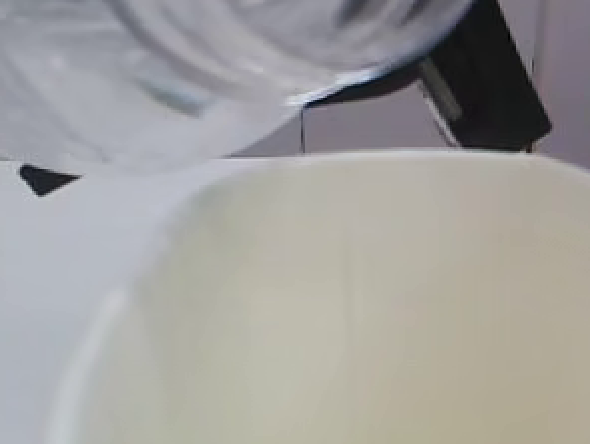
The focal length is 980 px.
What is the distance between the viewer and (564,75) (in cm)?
175.8

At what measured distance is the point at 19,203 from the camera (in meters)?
0.49

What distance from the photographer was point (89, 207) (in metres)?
0.48

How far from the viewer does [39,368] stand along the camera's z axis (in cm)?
36.5

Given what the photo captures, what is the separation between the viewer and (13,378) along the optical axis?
0.36m

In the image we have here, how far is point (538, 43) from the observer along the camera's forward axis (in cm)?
172.8

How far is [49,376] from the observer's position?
360mm

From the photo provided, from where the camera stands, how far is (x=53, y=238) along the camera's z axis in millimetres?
458
